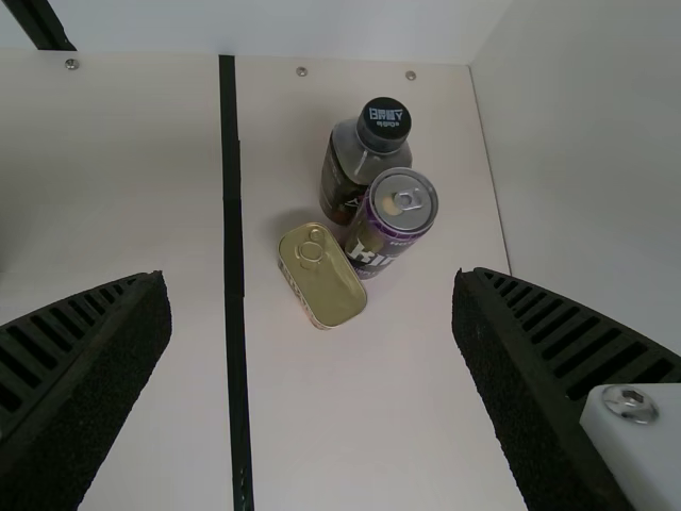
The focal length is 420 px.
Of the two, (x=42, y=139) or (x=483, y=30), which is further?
(x=483, y=30)

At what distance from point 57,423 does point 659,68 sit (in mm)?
401

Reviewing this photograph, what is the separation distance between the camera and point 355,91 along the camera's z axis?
20.31 inches

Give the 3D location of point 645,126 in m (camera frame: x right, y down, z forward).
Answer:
(0.233, -0.098, 0.317)

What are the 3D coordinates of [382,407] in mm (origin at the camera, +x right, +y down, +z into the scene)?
(42, 153, 420)

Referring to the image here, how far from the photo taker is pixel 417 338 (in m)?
0.445

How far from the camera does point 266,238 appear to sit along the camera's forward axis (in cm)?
44.6

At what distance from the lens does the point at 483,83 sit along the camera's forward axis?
20.72 inches

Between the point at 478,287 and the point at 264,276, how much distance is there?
35.2 centimetres

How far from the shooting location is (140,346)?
0.300 ft

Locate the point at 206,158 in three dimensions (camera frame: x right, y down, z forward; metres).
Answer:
(-0.147, -0.106, 0.459)

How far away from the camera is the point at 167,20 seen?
442mm

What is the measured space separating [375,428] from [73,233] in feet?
1.170

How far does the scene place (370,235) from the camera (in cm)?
33.4

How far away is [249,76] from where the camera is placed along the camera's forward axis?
0.495m

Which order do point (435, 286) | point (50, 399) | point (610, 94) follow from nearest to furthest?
point (50, 399)
point (610, 94)
point (435, 286)

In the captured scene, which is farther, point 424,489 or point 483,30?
point 483,30

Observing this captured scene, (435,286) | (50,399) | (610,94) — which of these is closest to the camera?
(50,399)

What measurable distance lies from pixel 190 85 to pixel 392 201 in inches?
12.15

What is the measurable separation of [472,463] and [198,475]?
26.6cm

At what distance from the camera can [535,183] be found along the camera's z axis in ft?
1.457

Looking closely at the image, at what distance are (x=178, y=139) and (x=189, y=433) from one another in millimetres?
304

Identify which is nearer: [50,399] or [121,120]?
[50,399]
